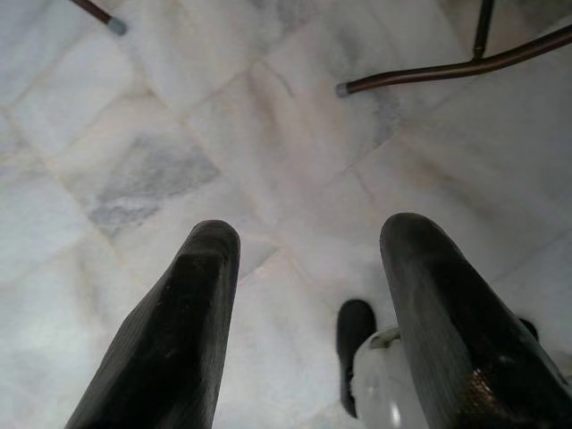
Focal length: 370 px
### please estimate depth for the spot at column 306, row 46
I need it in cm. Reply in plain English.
The range from the camera to the spot at column 306, row 46 is 69.1 cm.

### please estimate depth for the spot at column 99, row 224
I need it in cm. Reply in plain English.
The range from the camera to the spot at column 99, row 224 is 67.5 cm.

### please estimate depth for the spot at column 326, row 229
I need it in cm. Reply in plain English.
The range from the camera to the spot at column 326, row 229 is 65.4 cm.

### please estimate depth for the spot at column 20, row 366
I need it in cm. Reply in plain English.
The range from the camera to the spot at column 20, row 366 is 66.0 cm.

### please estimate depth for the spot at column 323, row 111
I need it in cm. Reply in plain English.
The range from the camera to the spot at column 323, row 111 is 67.6 cm.

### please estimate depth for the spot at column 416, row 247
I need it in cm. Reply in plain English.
The range from the camera to the spot at column 416, row 247 is 8.5 cm.

